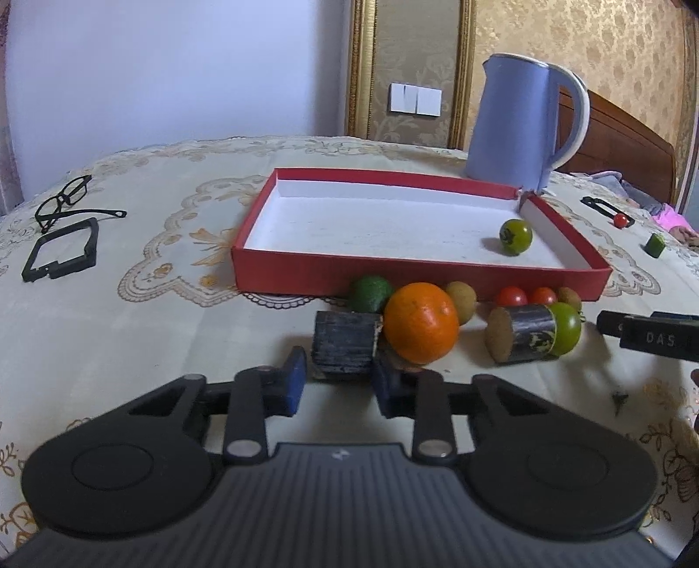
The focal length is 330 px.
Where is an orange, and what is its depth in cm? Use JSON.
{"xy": [420, 320], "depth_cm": 15.9}
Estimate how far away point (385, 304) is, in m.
0.188
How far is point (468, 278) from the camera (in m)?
0.205
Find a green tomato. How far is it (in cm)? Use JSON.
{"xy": [515, 231], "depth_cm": 27.2}
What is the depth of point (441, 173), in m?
0.501
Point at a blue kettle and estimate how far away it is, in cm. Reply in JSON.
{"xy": [513, 140], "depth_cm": 41.8}
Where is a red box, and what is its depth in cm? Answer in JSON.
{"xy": [316, 229], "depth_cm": 29.7}
